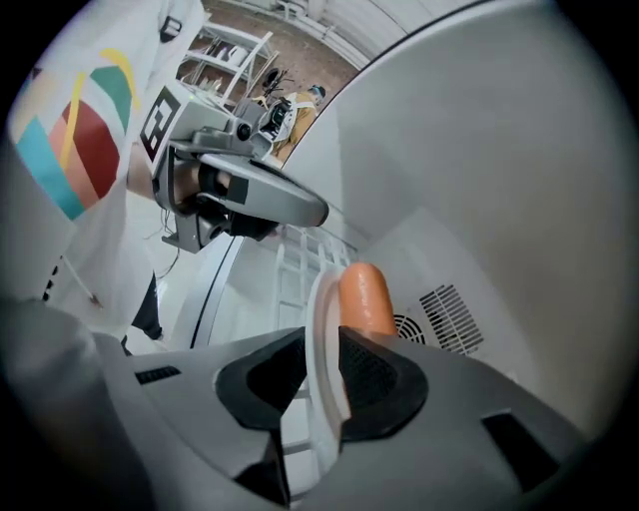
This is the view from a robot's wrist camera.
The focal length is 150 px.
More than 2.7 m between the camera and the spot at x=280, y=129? nope
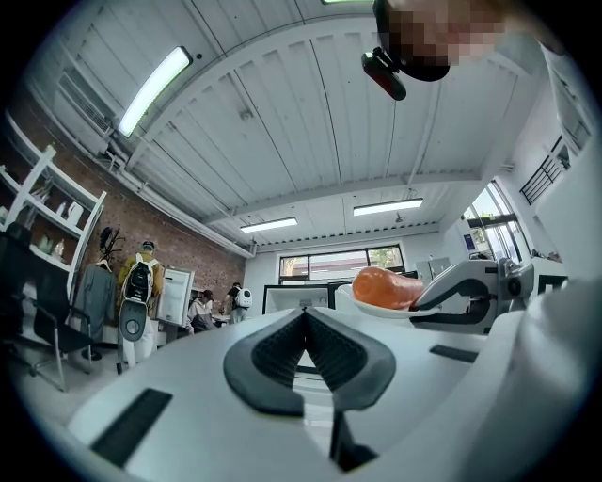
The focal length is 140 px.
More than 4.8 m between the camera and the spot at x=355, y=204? nope
